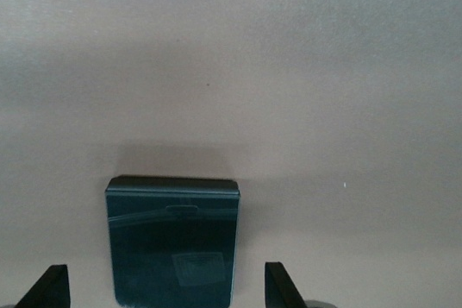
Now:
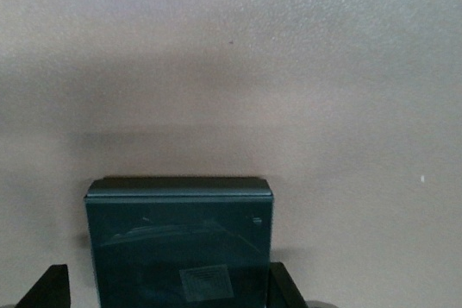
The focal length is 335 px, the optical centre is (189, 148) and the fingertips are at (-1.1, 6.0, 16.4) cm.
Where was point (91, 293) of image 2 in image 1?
[102, 262]
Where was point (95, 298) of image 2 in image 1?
[105, 266]
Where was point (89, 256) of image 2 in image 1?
[106, 234]
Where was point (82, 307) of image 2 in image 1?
[93, 273]
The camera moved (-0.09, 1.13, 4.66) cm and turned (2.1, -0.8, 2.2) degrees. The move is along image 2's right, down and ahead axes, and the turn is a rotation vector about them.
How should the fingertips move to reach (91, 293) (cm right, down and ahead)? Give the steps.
Match in image 1: (102, 262)
Lens distortion: small
With the camera's turn undone = (102, 262) rotated by (-2.1, 0.8, -2.2) degrees = (111, 279)
Disparity in x = 111 − 91 = 20 px
Pixels from centre = 111 − 189 = -78 px
Depth = (focal length × move right − pixels from centre × move ahead) / disparity = (335 × (-0.09) − (-78) × 4.66) / 20 = (-30.15 − (-363.48)) / 20 = 333.33 / 20 = 16.7 cm
Right of the camera = (x − centre x) × depth / focal length = (91 − 189) × 16.7 / 335 = -4.9 cm
Down from the camera = (y − centre y) × depth / focal length = (293 − 148) × 16.7 / 335 = 7.2 cm
Offset = (right, down, depth) − fingertips = (-4.9, 7.2, 16.7) − (-1.1, 6.0, 16.4) = (-3.8, 1.2, 0.3) cm
Would closing now pinch that exact spot? maybe
